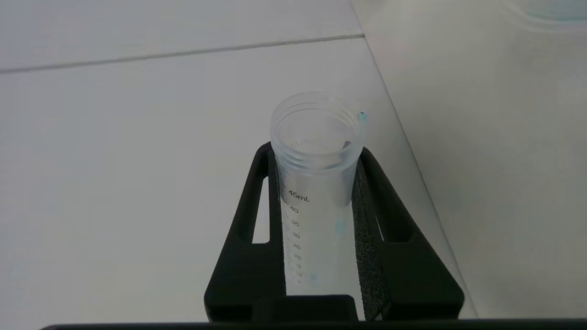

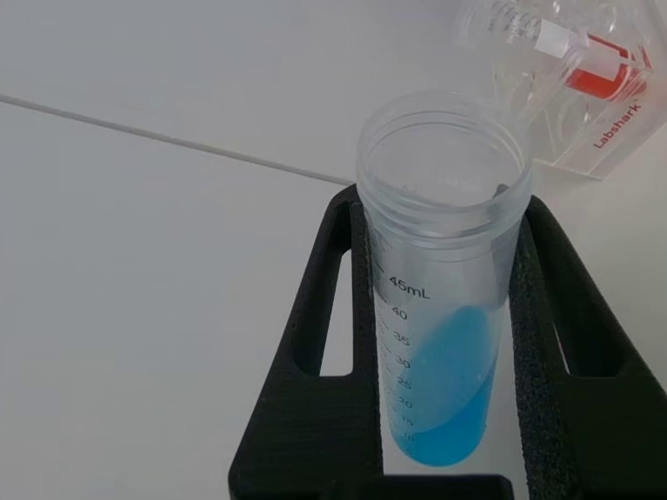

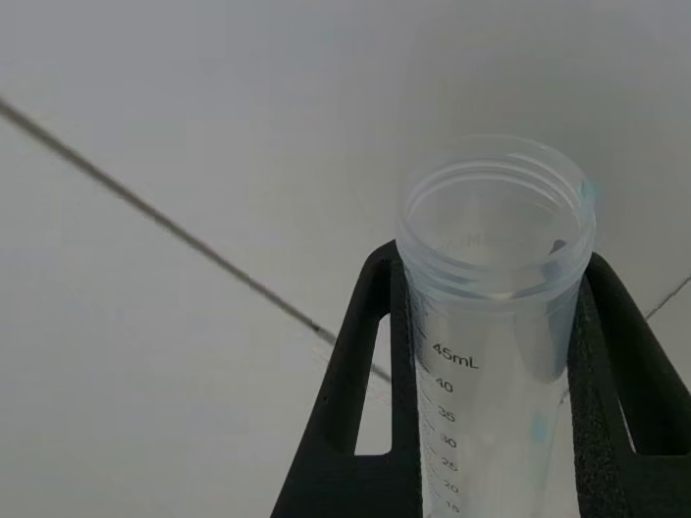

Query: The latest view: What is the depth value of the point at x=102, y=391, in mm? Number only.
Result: 310
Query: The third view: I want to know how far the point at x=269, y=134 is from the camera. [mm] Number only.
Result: 275
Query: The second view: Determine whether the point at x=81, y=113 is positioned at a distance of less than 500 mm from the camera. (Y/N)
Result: Y
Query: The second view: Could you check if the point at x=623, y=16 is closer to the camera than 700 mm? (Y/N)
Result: Y
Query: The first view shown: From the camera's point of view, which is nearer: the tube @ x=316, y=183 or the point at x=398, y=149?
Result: tube @ x=316, y=183
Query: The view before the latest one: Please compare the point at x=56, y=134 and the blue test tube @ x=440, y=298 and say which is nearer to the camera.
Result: blue test tube @ x=440, y=298
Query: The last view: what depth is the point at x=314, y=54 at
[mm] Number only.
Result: 263
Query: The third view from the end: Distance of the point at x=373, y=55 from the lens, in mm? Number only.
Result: 383
